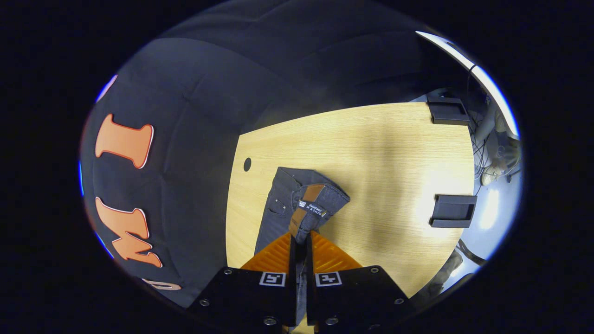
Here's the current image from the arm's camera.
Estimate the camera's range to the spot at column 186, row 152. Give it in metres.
The camera is 0.465 metres from the spot at column 186, row 152.
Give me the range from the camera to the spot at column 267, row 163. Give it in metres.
I'd estimate 0.460 metres.
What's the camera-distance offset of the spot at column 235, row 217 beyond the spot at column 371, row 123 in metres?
0.294 metres.
